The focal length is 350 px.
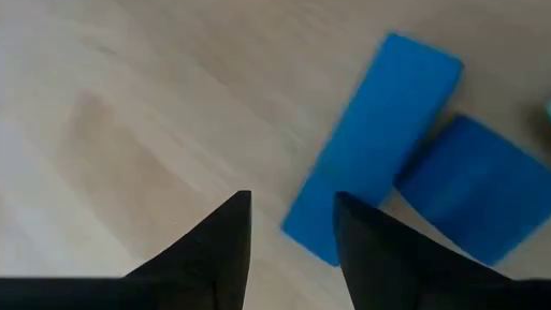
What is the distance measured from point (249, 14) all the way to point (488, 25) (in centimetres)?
8.2

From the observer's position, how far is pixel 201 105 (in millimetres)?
146

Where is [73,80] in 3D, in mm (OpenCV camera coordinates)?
(-104, -38, 175)

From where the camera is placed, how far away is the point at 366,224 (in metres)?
0.087

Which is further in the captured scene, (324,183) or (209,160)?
(209,160)

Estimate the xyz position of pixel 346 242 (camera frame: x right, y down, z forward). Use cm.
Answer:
(2.1, 2.6, 10.4)

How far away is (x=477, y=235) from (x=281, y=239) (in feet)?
0.219

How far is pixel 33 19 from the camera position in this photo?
0.184 metres

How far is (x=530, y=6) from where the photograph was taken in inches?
3.97

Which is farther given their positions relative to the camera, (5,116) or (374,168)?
(5,116)

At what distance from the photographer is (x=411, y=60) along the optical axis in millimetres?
100

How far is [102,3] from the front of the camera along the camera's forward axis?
0.164m

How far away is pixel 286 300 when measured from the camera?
13.6 centimetres

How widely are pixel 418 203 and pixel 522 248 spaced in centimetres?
3.6

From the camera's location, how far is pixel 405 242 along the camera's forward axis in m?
0.071

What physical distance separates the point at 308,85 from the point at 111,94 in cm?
9.9

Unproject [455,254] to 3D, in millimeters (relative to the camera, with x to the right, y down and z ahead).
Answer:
(34, 19, 66)

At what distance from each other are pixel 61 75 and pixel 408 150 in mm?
174

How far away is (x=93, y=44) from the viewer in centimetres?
16.8

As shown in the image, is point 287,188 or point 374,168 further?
point 287,188

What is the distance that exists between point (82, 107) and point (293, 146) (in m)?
0.115

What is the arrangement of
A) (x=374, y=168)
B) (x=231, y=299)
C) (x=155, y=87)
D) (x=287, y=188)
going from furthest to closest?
1. (x=155, y=87)
2. (x=287, y=188)
3. (x=374, y=168)
4. (x=231, y=299)

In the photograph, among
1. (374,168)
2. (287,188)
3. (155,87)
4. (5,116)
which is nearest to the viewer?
(374,168)
